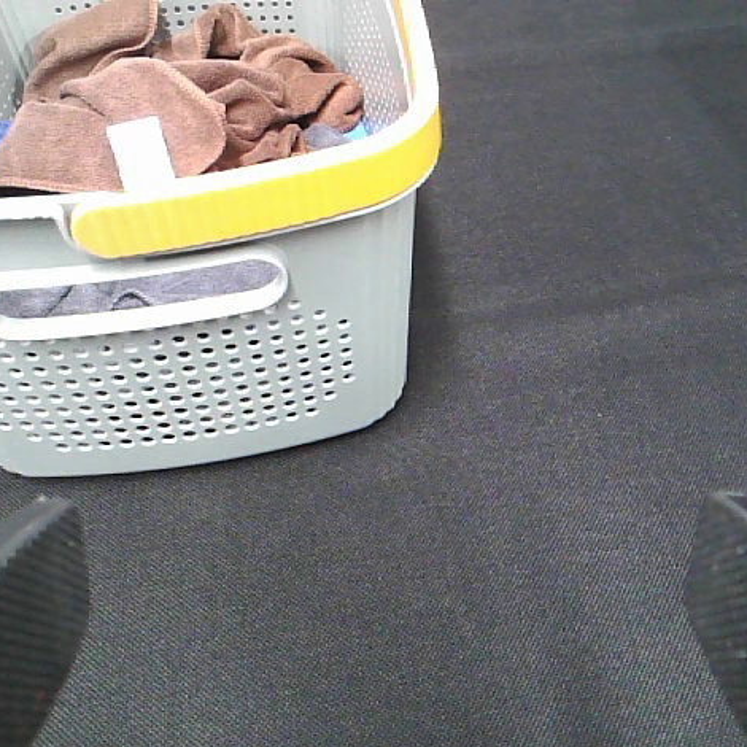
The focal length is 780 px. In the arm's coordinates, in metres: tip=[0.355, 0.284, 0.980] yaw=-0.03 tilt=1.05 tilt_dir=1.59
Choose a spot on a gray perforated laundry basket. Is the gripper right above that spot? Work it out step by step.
Gray perforated laundry basket: at (186, 383)
Going straight down, the gripper lands: below the picture
Gap right in the picture ≈ -0.102 m
Gap up in the picture ≈ 0.165 m
Picture right, in the arm's axes = (cos(yaw), sin(yaw)) = (cos(-0.03), sin(-0.03)) = (1.000, -0.030)
Picture up, in the arm's axes = (-sin(yaw), cos(yaw)) = (0.030, 1.000)
Move = gap right * picture right + gap up * picture up = -0.102 * (1.000, -0.030) + 0.165 * (0.030, 1.000) = (-0.097, 0.168) m
Target = tip + move = (0.355, 0.284) + (-0.097, 0.168) = (0.258, 0.452) m
Length of the move = sqrt((-0.097)^2 + 0.168^2) = 0.194 m
Lined up (within 0.02 m)? 0.194 >= 0.02, so no
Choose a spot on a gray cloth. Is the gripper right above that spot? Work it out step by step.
Gray cloth: at (151, 293)
Going straight down, the gripper lands: below the picture
Gap right in the picture ≈ -0.123 m
Gap up in the picture ≈ 0.211 m
Picture right, in the arm's axes = (cos(yaw), sin(yaw)) = (cos(-0.03), sin(-0.03)) = (1.000, -0.030)
Picture up, in the arm's axes = (-sin(yaw), cos(yaw)) = (0.030, 1.000)
Move = gap right * picture right + gap up * picture up = -0.123 * (1.000, -0.030) + 0.211 * (0.030, 1.000) = (-0.117, 0.215) m
Target = tip + move = (0.355, 0.284) + (-0.117, 0.215) = (0.238, 0.499) m
Length of the move = sqrt((-0.117)^2 + 0.215^2) = 0.245 m
Lined up (within 0.02 m)? 0.245 >= 0.02, so no
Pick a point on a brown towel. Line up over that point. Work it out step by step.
Brown towel: at (186, 96)
Going straight down, the gripper lands: below the picture
Gap right in the picture ≈ -0.117 m
Gap up in the picture ≈ 0.327 m
Picture right, in the arm's axes = (cos(yaw), sin(yaw)) = (cos(-0.03), sin(-0.03)) = (1.000, -0.030)
Picture up, in the arm's axes = (-sin(yaw), cos(yaw)) = (0.030, 1.000)
Move = gap right * picture right + gap up * picture up = -0.117 * (1.000, -0.030) + 0.327 * (0.030, 1.000) = (-0.107, 0.331) m
Target = tip + move = (0.355, 0.284) + (-0.107, 0.331) = (0.248, 0.615) m
Length of the move = sqrt((-0.107)^2 + 0.331^2) = 0.348 m
Lined up already (within 0.02 m)? 0.348 >= 0.02, so no
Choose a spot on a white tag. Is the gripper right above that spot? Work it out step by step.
White tag: at (137, 154)
Going straight down, the gripper lands: below the picture
Gap right in the picture ≈ -0.135 m
Gap up in the picture ≈ 0.280 m
Picture right, in the arm's axes = (cos(yaw), sin(yaw)) = (cos(-0.03), sin(-0.03)) = (1.000, -0.030)
Picture up, in the arm's axes = (-sin(yaw), cos(yaw)) = (0.030, 1.000)
Move = gap right * picture right + gap up * picture up = -0.135 * (1.000, -0.030) + 0.280 * (0.030, 1.000) = (-0.127, 0.284) m
Target = tip + move = (0.355, 0.284) + (-0.127, 0.284) = (0.228, 0.568) m
Length of the move = sqrt((-0.127)^2 + 0.284^2) = 0.311 m
Lined up (within 0.02 m)? 0.311 >= 0.02, so no
